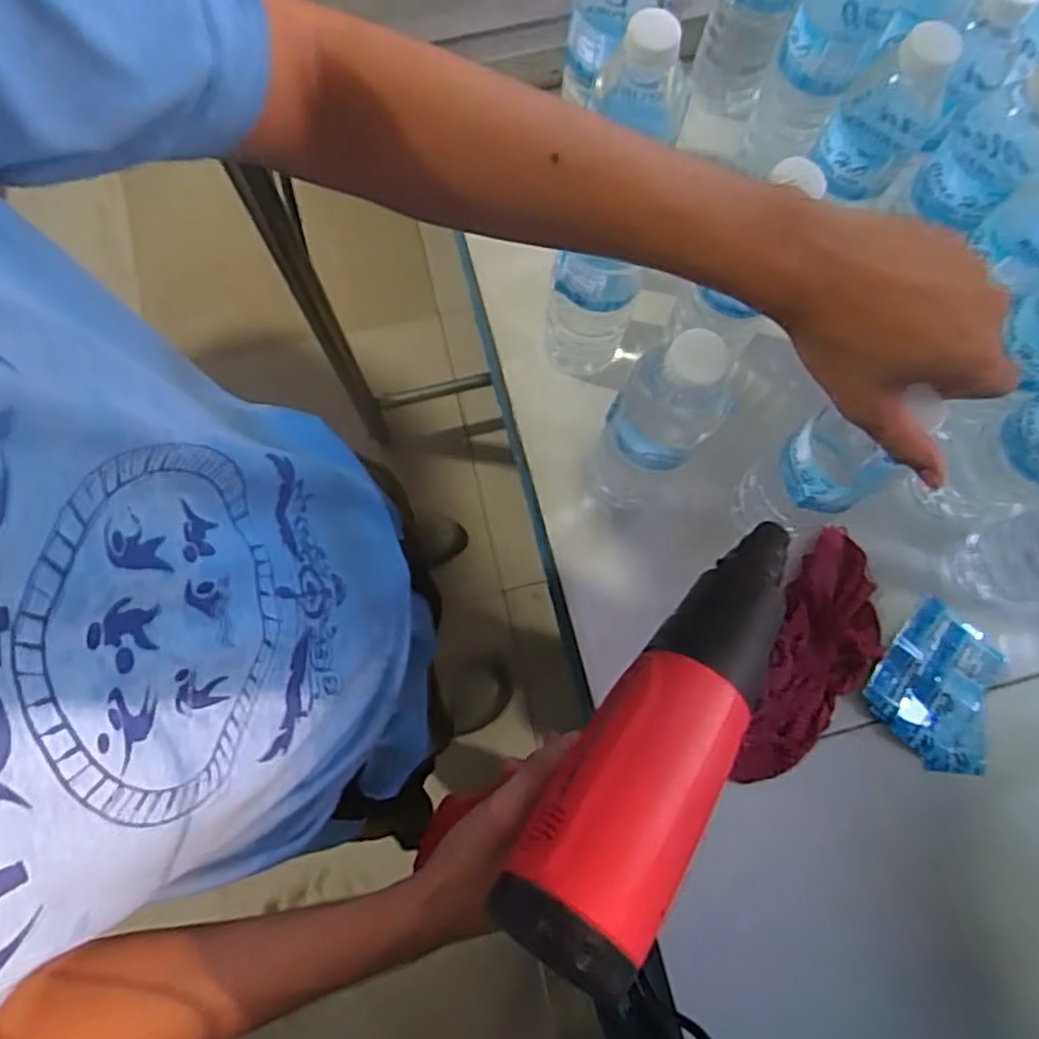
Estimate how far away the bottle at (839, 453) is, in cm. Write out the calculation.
Edge pixels: (769, 520), (920, 390)
True size: about 13.0 cm
Apparent size = sqrt((920 - 769)^2 + (520 - 390)^2) = 199 px
Focal length: about 710 px
Depth = focal length * true size / apparent size = 710 * 13.0 / 199 = 46.4 cm
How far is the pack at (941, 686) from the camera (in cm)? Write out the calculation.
Edge pixels: (867, 679), (984, 767)
True size: about 11.0 cm
Apparent size = sqrt((984 - 867)^2 + (767 - 679)^2) = 146 px
Depth = focal length * true size / apparent size = 710 * 11.0 / 146 = 53.5 cm
